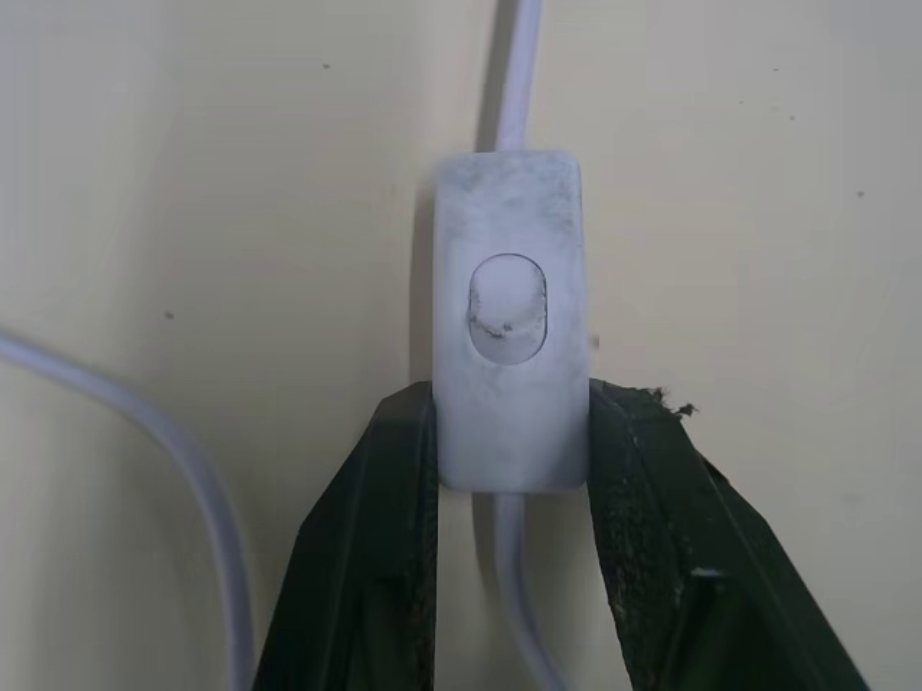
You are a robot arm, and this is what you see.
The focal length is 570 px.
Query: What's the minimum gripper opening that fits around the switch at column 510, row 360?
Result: Around 1.2 centimeters
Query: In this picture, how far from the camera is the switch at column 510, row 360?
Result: Around 8.6 centimeters
